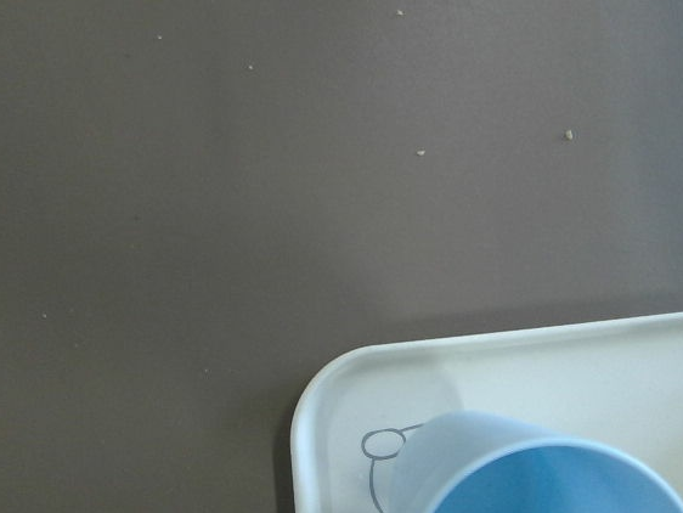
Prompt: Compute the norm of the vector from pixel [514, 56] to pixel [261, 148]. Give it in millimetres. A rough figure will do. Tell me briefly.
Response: About 122 mm apart.

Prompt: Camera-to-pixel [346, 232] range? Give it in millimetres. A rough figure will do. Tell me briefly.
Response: About 235 mm from the camera.

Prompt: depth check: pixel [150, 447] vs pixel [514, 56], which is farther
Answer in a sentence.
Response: Pixel [514, 56] is further.

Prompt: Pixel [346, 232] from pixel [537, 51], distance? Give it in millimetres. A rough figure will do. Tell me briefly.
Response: About 122 mm, straight-line.

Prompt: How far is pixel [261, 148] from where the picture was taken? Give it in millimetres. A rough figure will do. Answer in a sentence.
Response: It's 231 mm away.

